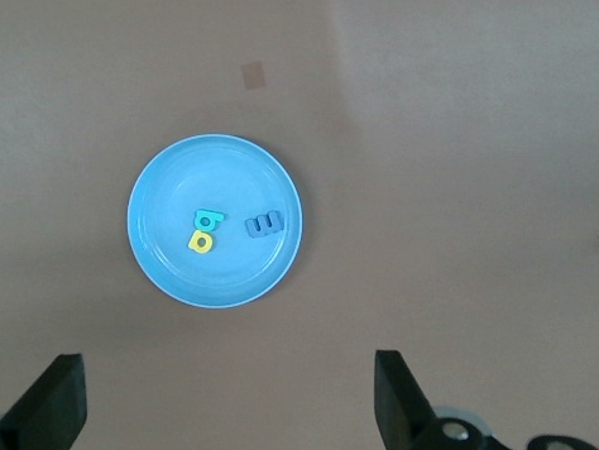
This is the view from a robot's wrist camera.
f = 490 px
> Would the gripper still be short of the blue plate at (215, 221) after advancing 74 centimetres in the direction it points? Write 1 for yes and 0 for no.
0
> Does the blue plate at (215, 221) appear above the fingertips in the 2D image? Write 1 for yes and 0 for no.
1
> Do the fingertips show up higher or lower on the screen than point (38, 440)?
Higher
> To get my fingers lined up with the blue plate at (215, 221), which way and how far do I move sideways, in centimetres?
Left by 4 centimetres
